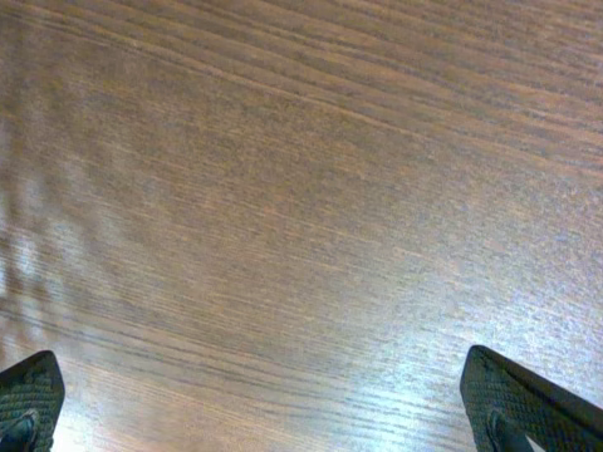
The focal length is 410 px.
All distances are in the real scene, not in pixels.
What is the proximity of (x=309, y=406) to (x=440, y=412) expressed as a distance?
71 millimetres

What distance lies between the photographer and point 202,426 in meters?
0.240

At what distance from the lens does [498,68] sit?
17.7 cm

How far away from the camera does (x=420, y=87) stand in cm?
18.0

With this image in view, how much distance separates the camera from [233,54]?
0.178 metres

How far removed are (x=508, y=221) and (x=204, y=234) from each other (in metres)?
0.144

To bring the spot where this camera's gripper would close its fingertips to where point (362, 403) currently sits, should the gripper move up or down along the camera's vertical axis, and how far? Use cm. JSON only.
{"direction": "down", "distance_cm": 6.5}

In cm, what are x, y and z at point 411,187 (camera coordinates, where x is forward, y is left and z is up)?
(19.3, -5.0, 1.8)

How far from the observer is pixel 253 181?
7.67 inches

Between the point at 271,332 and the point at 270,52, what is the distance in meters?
0.139

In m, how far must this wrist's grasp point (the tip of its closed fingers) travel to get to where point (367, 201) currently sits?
0.118

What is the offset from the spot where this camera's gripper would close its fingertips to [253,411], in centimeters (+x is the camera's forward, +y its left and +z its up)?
(14.0, 1.9, -7.4)

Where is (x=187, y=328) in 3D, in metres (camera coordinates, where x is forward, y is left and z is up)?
(0.221, 0.063, -0.057)

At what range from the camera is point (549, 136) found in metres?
0.184

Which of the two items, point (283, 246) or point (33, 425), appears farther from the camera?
point (283, 246)

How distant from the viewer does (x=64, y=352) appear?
0.230 meters

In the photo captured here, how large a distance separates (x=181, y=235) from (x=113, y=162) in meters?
0.049

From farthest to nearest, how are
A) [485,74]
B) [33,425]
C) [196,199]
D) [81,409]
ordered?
1. [81,409]
2. [196,199]
3. [485,74]
4. [33,425]

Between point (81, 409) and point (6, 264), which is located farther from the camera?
point (81, 409)

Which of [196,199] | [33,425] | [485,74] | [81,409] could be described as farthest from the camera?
[81,409]

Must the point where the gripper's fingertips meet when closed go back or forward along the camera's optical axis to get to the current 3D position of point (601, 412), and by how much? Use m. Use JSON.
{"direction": "back", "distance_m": 0.026}

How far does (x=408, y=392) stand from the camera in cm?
22.6

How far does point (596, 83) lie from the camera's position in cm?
17.8

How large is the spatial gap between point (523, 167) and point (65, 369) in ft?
0.882

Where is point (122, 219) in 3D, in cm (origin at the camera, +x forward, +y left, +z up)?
(20.3, 9.3, 0.4)

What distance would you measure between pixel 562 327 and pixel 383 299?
8.7 centimetres

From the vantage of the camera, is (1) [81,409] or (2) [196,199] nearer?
(2) [196,199]
